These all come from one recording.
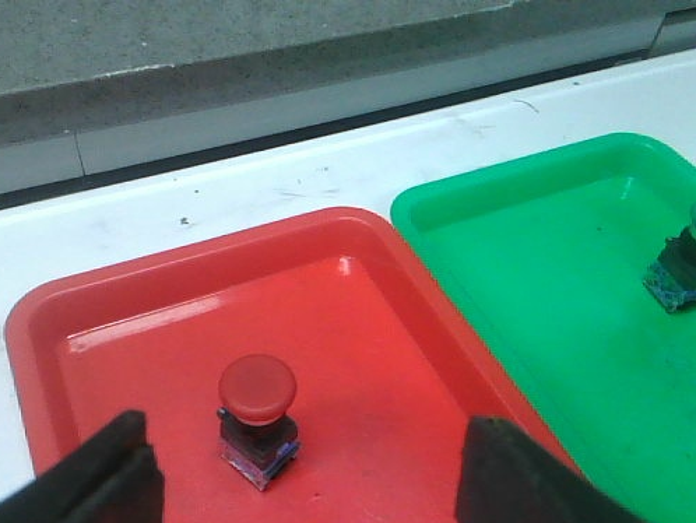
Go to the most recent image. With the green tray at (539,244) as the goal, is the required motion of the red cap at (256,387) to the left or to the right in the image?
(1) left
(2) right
2
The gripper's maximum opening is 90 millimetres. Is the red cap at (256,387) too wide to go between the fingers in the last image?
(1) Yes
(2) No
2
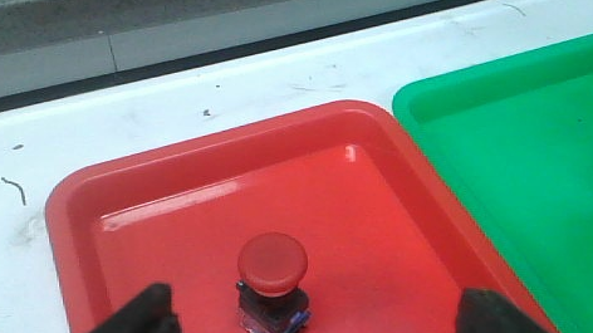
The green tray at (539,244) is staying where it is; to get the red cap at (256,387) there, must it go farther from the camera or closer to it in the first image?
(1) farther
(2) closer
1
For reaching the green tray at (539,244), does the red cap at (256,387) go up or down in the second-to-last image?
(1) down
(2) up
2
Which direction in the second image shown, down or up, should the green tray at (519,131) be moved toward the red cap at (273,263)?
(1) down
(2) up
1
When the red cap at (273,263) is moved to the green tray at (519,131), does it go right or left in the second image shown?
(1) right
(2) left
1
